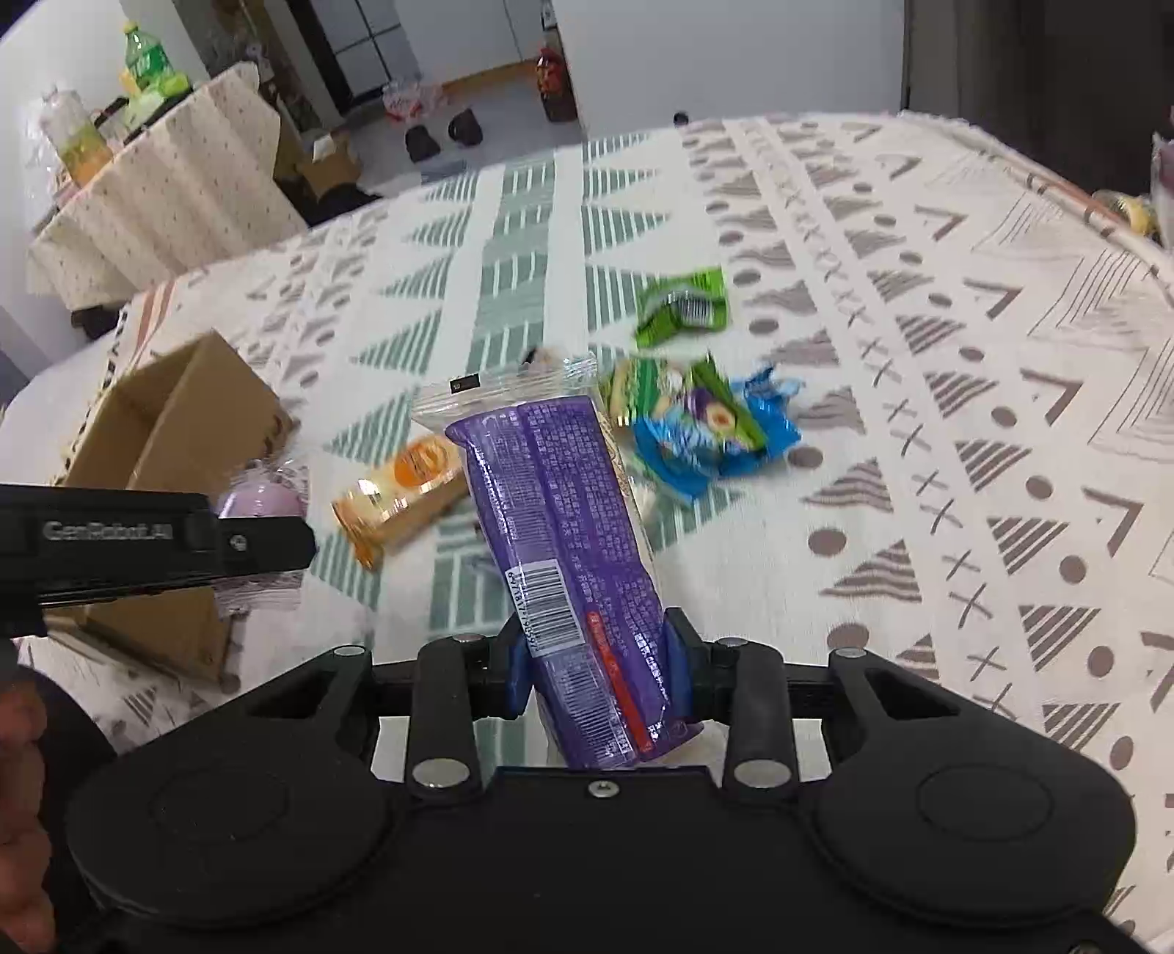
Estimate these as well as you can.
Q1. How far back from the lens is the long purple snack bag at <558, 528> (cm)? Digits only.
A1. 12.7

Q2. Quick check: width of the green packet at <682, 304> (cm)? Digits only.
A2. 3.5

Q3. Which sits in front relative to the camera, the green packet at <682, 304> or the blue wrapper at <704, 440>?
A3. blue wrapper

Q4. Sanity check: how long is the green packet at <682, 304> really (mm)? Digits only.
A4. 55

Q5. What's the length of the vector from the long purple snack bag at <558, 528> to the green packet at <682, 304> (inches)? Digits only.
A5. 8.5

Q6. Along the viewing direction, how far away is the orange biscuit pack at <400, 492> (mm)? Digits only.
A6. 269

